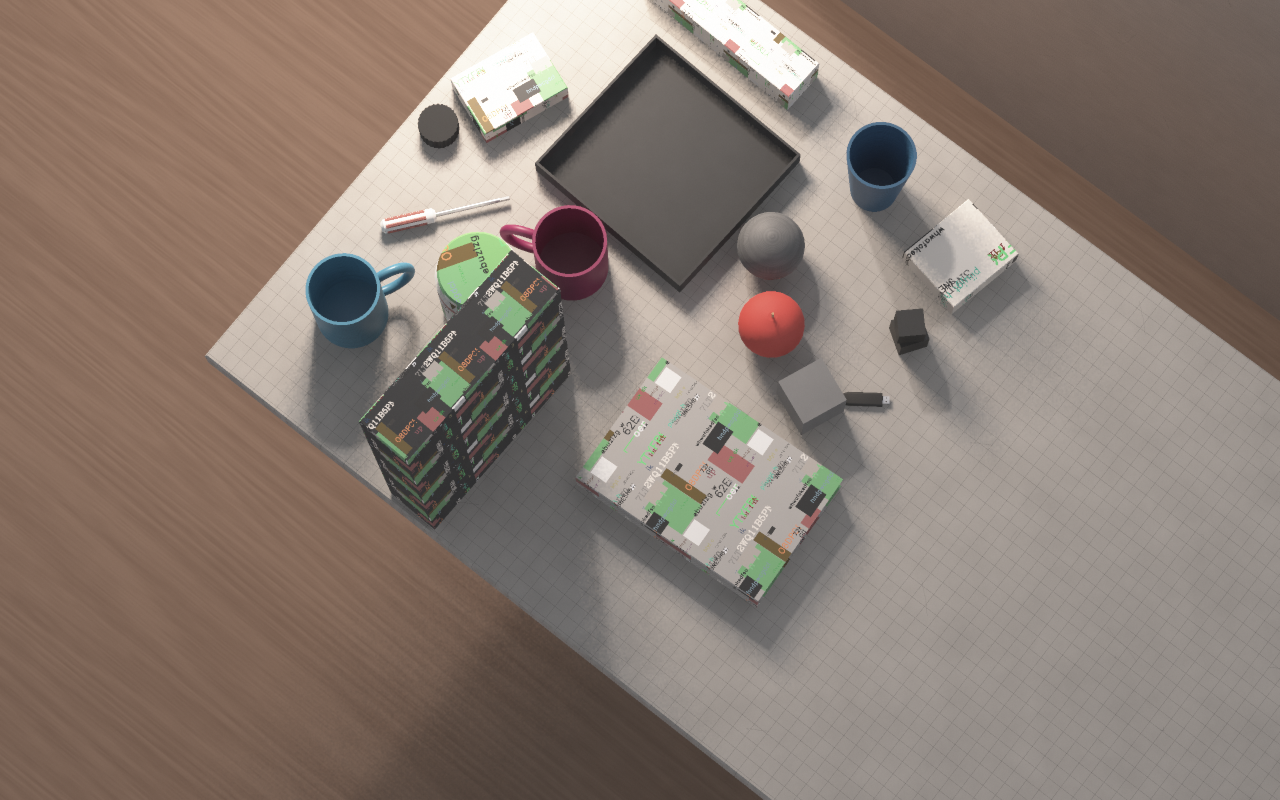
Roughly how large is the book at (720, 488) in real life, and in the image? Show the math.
True size ~ 21.3 cm
Edges: (618, 419), (800, 543)
Size in pixels = sqrt((800 - 618)**2 + (543 - 419)**2) = 220 px
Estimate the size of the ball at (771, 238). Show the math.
True size ~ 6.5 cm
Edges: (771, 212), (771, 279)
Size in pixels = 279 - 212 = 67 px
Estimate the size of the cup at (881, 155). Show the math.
True size ~ 9.0 cm
Edges: (881, 122), (881, 210)
Size in pixels = 210 - 122 = 88 px
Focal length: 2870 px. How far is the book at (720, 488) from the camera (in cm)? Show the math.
Distance from the camera = focal length * true size / size in pixels = 2870 * 21.3 / 220 = 277.9 cm
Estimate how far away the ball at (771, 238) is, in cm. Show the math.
Distance from the camera = focal length * true size / size in pixels = 2870 * 6.5 / 67 = 278.4 cm
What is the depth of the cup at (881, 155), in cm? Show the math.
Distance from the camera = focal length * true size / size in pixels = 2870 * 9.0 / 88 = 293.5 cm
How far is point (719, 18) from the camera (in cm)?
286.8
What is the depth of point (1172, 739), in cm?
273.3
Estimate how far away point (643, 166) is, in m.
2.870
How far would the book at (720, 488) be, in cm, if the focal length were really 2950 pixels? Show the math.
Distance from the camera = focal length * true size / size in pixels = 2950 * 21.3 / 220 = 285.6 cm
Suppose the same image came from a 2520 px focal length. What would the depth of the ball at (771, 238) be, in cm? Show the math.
Distance from the camera = focal length * true size / size in pixels = 2520 * 6.5 / 67 = 244.5 cm
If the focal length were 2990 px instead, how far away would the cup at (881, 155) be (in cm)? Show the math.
Distance from the camera = focal length * true size / size in pixels = 2990 * 9.0 / 88 = 305.8 cm
